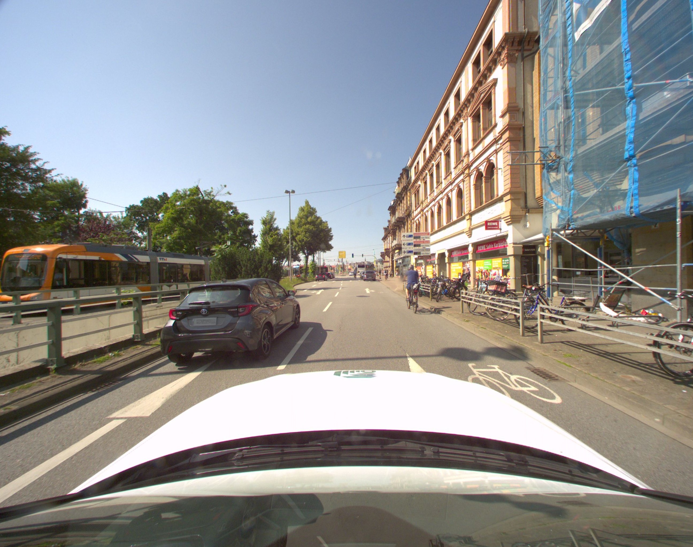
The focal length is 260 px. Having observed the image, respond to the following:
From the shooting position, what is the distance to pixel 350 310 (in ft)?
32.1

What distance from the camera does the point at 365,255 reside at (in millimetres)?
73075

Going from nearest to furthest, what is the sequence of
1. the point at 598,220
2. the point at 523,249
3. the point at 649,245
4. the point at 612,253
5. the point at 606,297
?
the point at 598,220 → the point at 649,245 → the point at 606,297 → the point at 612,253 → the point at 523,249

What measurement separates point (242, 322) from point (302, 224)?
39.6 metres

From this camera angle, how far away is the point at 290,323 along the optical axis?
6.61m

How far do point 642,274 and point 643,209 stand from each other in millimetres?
2911

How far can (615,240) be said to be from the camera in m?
7.81

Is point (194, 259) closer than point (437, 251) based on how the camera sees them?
Yes

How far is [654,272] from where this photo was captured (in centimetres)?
695

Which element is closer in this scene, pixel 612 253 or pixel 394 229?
pixel 612 253

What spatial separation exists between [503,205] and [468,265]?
579 cm

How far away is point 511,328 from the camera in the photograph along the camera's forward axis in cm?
616

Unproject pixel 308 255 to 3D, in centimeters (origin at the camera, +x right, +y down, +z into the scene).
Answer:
(-737, -284, 4513)

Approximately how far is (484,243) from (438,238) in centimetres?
836

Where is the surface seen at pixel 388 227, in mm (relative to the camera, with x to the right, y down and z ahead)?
(9041, -10759, 63723)

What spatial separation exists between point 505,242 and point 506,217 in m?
1.54

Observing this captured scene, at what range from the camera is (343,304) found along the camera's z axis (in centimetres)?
1148

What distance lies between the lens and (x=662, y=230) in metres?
6.78

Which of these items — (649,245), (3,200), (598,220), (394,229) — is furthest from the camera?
(394,229)

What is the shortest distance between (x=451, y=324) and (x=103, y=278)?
1742 cm

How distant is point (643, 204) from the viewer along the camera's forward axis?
5.56 meters

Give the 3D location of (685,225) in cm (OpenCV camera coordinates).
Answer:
(819, -113, 635)

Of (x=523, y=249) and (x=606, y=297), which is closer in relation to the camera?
(x=606, y=297)
